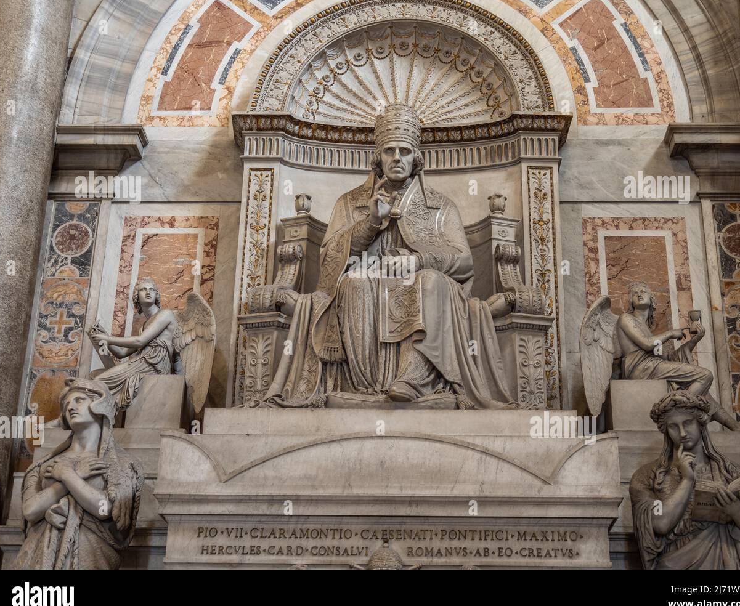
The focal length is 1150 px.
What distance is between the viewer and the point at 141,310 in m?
9.58

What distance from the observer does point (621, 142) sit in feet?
36.4

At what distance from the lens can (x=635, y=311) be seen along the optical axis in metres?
9.52

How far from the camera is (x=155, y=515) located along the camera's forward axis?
789 cm

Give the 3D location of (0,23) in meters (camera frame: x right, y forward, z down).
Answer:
(-3.36, 10.42, -2.54)

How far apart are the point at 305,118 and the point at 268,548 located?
5.36 metres

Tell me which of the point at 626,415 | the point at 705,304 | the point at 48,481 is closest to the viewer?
the point at 48,481

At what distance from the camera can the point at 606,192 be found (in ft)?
35.9

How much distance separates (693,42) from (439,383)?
16.7 feet

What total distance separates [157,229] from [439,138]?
287cm

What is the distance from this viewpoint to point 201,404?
31.0ft

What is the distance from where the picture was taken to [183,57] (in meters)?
11.6

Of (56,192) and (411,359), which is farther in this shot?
(56,192)

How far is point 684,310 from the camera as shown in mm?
10449

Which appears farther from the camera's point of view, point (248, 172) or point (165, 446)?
point (248, 172)

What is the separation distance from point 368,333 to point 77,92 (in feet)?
14.8

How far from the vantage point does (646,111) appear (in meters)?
11.3

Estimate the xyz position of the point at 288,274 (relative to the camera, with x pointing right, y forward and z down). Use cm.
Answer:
(-71, 994, -25)

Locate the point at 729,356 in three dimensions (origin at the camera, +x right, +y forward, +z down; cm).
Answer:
(321, 1021, 48)

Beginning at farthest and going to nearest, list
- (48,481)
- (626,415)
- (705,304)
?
(705,304)
(626,415)
(48,481)

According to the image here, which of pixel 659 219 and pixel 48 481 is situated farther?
pixel 659 219

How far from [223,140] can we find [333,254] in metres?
2.38

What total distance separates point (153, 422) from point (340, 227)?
7.69ft
